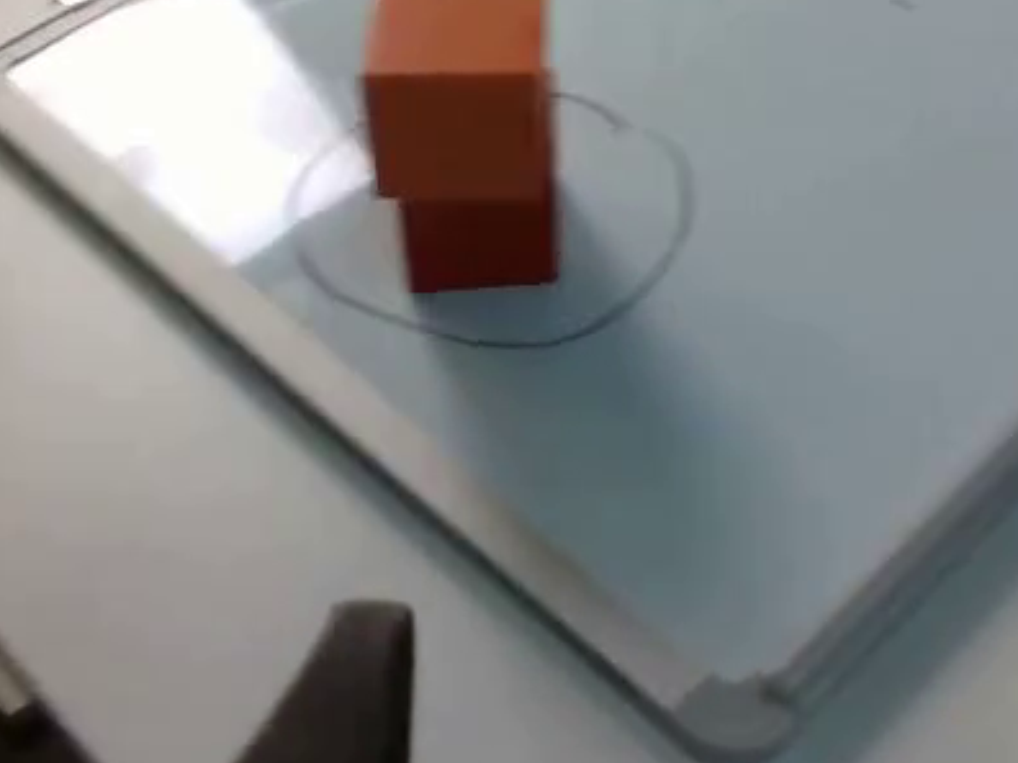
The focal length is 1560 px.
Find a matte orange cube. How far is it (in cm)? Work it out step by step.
Location: (458, 83)
Edges: (363, 80), (548, 80)
Span in the image = 548 - 363 = 185 px
True span: about 5.2 cm
Depth = focal length * true span / span in the image = 1560 * 5.2 / 185 = 43.8 cm
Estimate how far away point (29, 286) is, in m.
0.532
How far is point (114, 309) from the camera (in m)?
0.524
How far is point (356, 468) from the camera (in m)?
0.476
